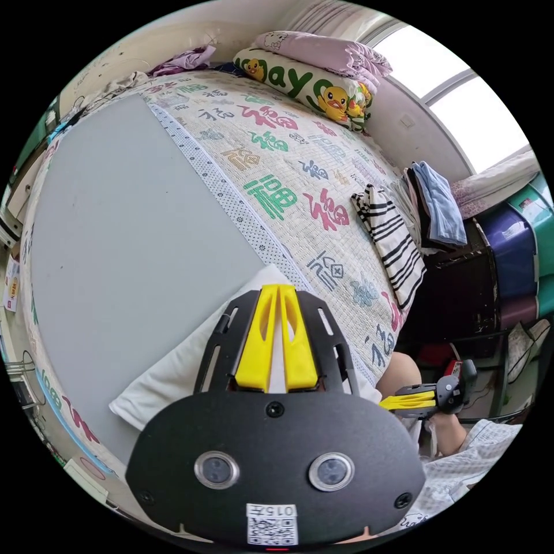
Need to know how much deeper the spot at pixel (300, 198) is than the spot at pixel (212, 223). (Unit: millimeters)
105
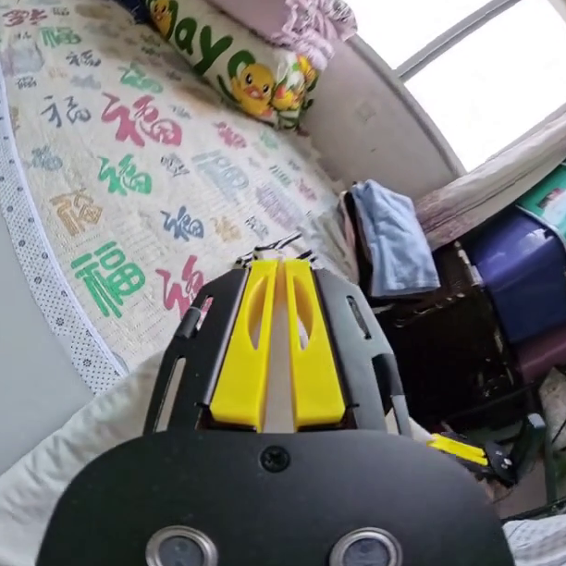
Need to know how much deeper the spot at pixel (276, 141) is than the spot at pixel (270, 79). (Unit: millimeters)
302
